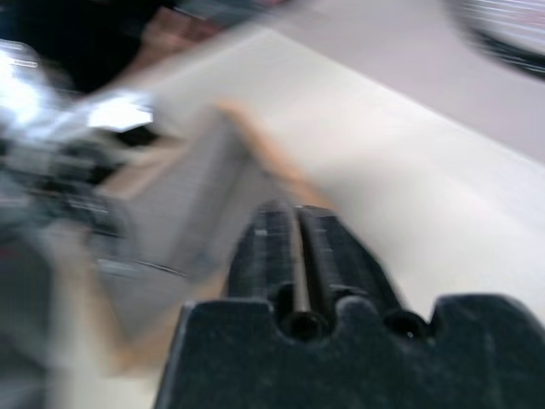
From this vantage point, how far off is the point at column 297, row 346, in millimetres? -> 57 mm.
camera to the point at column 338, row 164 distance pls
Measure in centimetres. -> 31.5 cm.
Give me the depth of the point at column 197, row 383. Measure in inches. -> 2.0 in.
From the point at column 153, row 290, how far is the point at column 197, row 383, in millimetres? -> 184 mm.
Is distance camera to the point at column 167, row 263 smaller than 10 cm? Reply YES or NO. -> NO.
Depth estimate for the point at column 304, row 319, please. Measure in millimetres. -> 65 mm.
